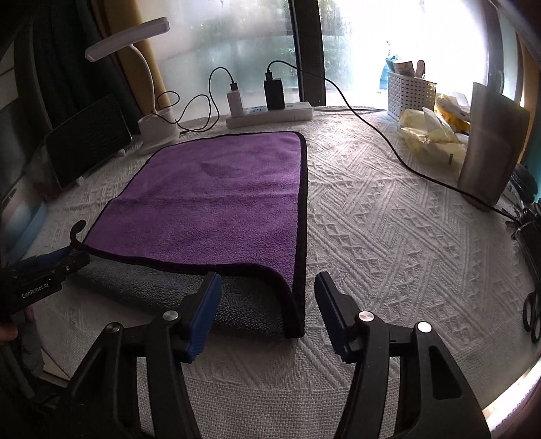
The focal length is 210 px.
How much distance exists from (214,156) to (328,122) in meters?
0.242

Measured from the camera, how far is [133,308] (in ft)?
0.483

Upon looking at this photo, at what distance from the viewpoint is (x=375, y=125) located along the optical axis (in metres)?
0.349

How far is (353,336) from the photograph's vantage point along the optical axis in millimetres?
67

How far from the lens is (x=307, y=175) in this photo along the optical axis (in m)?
0.246

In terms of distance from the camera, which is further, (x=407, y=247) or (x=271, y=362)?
(x=407, y=247)

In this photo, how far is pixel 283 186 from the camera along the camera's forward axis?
0.760 feet

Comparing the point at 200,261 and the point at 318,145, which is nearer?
the point at 200,261

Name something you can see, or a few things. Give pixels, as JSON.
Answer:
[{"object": "steel tumbler", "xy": [490, 149]}, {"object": "black cable", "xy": [390, 144]}]

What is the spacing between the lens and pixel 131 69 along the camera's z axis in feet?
1.134

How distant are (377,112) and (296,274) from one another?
48.0 cm

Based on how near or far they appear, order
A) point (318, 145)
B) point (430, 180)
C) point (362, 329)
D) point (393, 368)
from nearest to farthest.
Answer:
point (362, 329) < point (393, 368) < point (430, 180) < point (318, 145)

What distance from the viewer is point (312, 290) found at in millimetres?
147

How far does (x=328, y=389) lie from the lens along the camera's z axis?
94 millimetres

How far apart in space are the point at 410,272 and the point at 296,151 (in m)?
0.220

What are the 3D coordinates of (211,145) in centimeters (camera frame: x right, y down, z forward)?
(-10.1, -13.8, 35.0)

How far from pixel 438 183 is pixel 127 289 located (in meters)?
0.366

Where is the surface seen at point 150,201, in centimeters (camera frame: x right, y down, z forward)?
(-15.8, -2.8, 25.0)
